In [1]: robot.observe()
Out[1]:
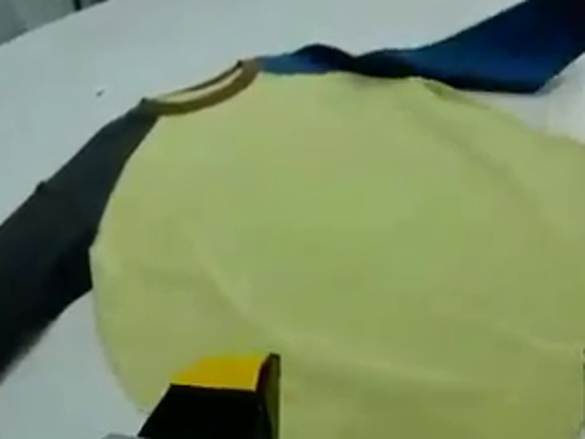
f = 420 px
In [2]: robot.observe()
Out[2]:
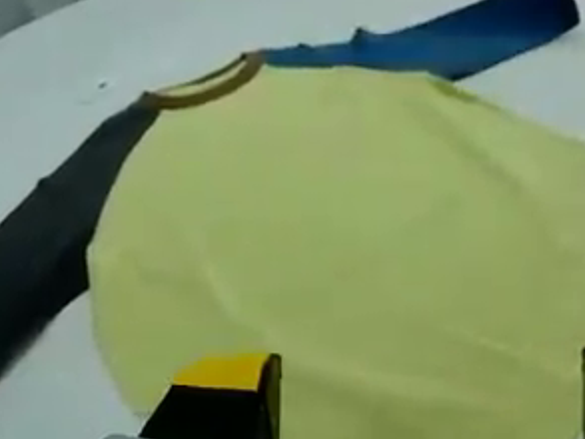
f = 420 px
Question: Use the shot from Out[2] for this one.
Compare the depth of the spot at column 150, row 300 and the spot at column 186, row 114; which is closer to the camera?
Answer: spot at column 150, row 300

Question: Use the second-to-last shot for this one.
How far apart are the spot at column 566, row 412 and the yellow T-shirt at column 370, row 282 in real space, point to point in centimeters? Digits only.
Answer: 12.1

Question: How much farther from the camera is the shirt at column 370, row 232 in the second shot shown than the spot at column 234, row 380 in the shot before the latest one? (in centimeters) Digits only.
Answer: 15.2

